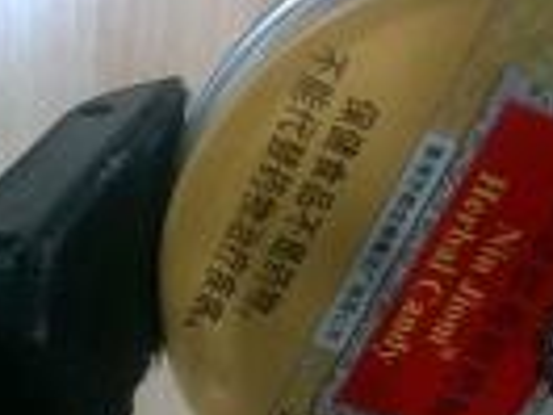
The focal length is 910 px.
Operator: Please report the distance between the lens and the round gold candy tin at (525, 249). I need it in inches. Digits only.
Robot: 3.2
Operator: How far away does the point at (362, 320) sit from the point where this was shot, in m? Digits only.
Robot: 0.086
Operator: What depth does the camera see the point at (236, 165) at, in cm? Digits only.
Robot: 8.1
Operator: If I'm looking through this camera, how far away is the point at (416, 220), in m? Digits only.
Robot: 0.081
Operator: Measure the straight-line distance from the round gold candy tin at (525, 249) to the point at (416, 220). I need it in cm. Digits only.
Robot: 1.0
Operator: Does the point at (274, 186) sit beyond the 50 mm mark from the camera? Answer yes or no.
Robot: yes
